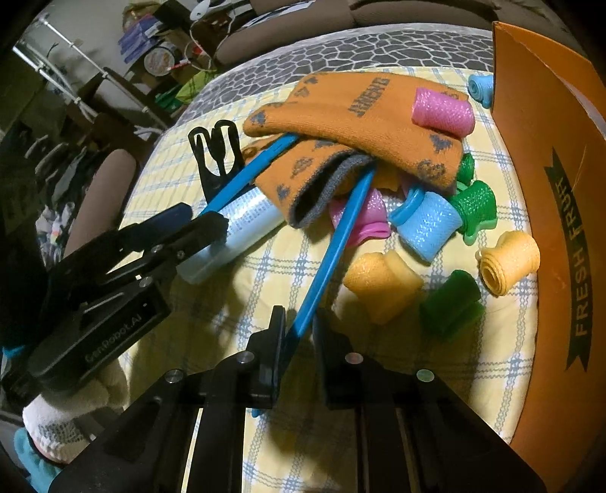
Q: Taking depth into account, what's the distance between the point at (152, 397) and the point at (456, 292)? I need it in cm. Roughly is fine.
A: About 13 cm.
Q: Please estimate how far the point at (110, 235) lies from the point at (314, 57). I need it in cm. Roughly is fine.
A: About 35 cm.
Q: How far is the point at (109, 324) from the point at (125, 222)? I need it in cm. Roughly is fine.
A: About 33 cm.
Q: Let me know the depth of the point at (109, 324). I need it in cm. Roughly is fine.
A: About 6 cm.
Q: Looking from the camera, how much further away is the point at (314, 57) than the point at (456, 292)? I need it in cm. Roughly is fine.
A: About 17 cm.
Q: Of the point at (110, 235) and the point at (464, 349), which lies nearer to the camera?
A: The point at (464, 349).
